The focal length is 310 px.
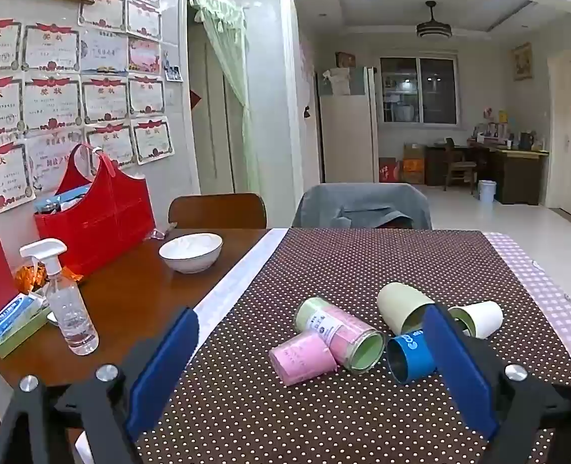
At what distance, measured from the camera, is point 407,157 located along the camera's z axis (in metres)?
4.670

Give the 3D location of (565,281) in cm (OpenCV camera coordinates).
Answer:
(203.3, 38.7, 154.5)

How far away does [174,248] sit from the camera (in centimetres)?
80.3

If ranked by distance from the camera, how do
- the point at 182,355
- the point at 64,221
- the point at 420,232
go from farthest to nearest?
1. the point at 420,232
2. the point at 64,221
3. the point at 182,355

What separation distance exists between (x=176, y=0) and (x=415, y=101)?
168.89 inches

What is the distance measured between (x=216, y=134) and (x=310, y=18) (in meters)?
2.381

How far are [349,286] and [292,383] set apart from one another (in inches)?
11.44

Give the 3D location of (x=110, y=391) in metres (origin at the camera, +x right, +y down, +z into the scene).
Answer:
(-0.049, 0.044, 0.067)

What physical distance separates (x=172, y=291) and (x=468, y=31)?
17.691 ft

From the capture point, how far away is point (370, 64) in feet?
14.399

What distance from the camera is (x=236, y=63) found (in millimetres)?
2101

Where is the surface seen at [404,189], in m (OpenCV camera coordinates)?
(0.443, -0.159, 1.092)

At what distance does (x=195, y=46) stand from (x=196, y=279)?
2.240 meters

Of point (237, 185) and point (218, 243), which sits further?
point (237, 185)

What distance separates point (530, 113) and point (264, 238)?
14.621 ft

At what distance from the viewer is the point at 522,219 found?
273.3 cm

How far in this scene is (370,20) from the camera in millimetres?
3711

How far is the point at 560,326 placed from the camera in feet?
1.183

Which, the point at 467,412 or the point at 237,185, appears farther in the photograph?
the point at 237,185

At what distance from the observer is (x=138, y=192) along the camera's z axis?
977 mm

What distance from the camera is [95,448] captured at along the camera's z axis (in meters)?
0.048

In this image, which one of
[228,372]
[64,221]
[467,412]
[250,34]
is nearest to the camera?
[467,412]
